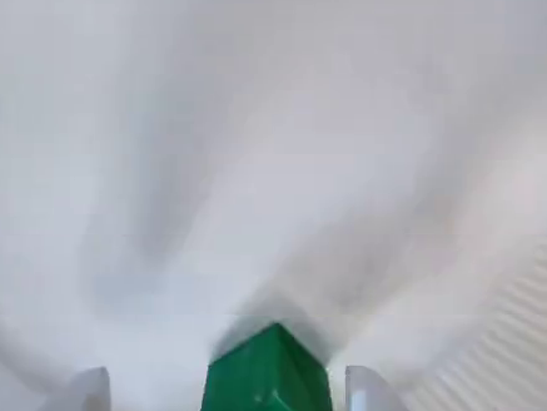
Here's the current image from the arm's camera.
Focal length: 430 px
Prompt: Which of the surface at 475,361 and the glossy green cube @ 268,405 is the camera farther from? Use a full sentence.
Response: Of the surface at 475,361 and the glossy green cube @ 268,405, the one farther from the camera is the surface at 475,361.

Prompt: How long would a straight line from the glossy green cube @ 268,405 to the surface at 144,251 be? I need it in meters. Use a full sentence.
Response: The surface at 144,251 lies at a distance from the glossy green cube @ 268,405 of about 0.044 m.

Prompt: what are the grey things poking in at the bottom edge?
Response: they look like the tips of the gripper's fingers.

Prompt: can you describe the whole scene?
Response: most of the view is a blurry, whitish surface with soft grey shadows across it. a glossy green block sits at the bottom edge between two grey gripper tips, and something pale with ridges shows at the lower right.

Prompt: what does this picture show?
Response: it's a close-up of a shiny green block near a gripper's grey fingertips, against a blurry white background.

Prompt: What's the length of the vector from the surface at 343,157 to the point @ 248,82? I need it in meters. Use a full sentence.
Response: The real-world distance between the surface at 343,157 and the point @ 248,82 is approximately 0.026 m.

